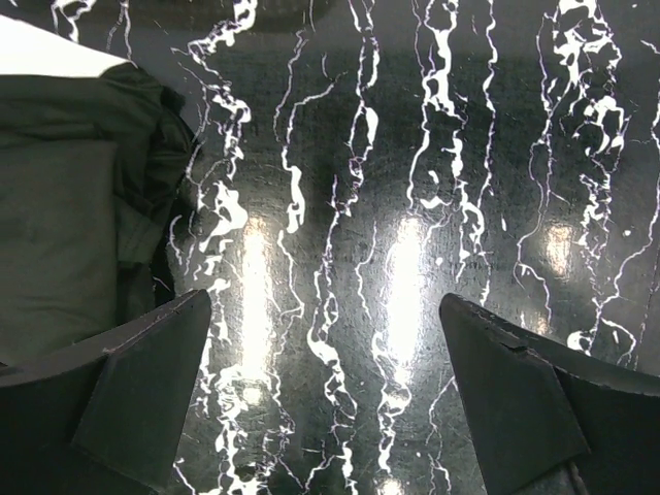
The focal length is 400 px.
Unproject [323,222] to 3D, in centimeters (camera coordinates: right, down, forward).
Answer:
(-0.7, -2.3, 32.4)

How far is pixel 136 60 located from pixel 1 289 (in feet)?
0.617

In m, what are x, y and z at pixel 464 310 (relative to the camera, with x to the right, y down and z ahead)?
(0.043, 0.019, 0.130)

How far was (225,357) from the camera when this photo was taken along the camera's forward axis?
342mm

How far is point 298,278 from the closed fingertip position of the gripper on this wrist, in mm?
184

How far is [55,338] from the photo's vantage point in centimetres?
26.4

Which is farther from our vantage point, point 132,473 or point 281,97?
point 281,97

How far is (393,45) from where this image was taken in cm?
30.3

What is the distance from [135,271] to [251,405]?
6.01 inches

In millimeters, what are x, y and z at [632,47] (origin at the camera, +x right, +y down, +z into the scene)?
(229, -155, 303)

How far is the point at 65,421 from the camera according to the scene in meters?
0.070

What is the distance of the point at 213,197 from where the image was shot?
0.321 m

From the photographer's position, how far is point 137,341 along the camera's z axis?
0.095 meters

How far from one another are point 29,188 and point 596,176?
40.2 centimetres

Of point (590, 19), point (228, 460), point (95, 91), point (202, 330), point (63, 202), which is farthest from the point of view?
point (228, 460)

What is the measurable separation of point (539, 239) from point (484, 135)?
0.316 ft

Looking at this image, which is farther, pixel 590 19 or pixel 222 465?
pixel 222 465

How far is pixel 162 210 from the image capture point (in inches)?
12.27

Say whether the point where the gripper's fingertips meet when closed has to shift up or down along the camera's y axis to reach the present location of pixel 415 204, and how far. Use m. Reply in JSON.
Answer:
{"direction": "up", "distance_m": 0.057}

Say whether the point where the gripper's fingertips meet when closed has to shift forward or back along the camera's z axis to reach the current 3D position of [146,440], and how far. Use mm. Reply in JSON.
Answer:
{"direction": "back", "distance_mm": 48}

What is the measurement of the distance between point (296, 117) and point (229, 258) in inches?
4.90

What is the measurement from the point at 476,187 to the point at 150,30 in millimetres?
279

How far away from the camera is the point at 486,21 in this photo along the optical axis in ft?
0.984

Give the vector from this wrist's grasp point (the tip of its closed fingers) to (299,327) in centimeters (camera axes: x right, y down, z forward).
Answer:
(-2.5, 4.5, 18.9)

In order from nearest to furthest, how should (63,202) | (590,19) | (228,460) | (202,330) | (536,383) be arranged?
(536,383)
(202,330)
(63,202)
(590,19)
(228,460)

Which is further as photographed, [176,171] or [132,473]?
[176,171]

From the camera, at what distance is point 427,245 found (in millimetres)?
327
